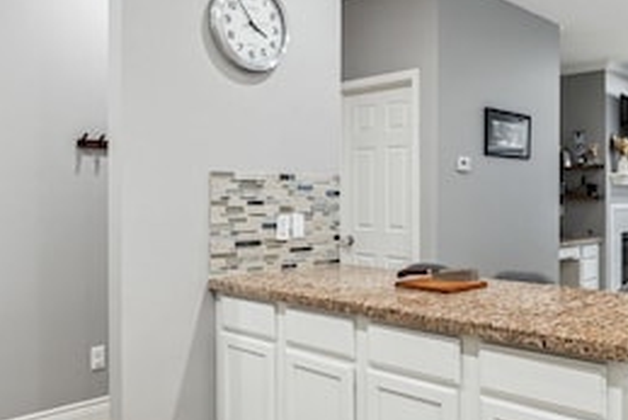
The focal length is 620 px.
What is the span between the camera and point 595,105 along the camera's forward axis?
6.59 m

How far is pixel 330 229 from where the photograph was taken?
3035mm

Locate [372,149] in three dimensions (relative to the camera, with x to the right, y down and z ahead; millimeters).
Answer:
(430, -423, 4372)

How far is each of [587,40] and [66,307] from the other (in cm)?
490

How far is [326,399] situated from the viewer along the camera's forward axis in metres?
2.14

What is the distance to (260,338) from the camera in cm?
244

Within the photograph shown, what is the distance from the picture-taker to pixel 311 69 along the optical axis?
9.82 feet

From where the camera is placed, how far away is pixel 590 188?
653cm

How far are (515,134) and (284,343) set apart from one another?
2957mm

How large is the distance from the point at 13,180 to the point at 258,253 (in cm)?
131

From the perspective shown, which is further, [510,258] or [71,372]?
[510,258]

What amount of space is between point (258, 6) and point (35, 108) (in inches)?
50.5

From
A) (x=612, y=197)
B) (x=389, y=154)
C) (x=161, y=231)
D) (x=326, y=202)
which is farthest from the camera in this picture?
(x=612, y=197)

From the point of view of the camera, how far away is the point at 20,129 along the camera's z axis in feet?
10.5

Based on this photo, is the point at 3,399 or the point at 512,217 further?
the point at 512,217

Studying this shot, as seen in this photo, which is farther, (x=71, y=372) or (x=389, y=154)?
(x=389, y=154)

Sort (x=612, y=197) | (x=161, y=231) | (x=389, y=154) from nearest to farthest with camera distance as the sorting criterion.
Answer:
(x=161, y=231) → (x=389, y=154) → (x=612, y=197)

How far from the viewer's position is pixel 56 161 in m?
3.31

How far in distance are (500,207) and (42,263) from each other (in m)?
3.00

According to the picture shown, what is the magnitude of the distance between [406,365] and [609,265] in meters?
5.40

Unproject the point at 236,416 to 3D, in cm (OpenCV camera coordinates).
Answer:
(-30, 84, 257)

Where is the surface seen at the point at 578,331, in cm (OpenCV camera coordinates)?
(65, 30, 148)

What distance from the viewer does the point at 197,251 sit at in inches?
103
